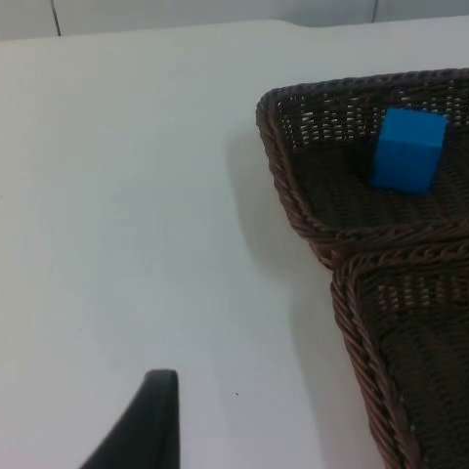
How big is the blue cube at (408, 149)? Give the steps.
True size ≈ 6.8 cm
Opposite edges: (401, 190), (416, 111)
Apparent size = √((416 − 401)² + (190 − 111)²) = 80 px
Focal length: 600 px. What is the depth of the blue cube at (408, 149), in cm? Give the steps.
Distance = focal length × true size / apparent size = 600 × 6.8 / 80 = 51.0 cm
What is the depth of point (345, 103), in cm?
54.7
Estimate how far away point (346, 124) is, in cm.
55.8
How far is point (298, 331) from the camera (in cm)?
45.7
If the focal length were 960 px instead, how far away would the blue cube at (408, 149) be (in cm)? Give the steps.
Distance = focal length × true size / apparent size = 960 × 6.8 / 80 = 81.6 cm
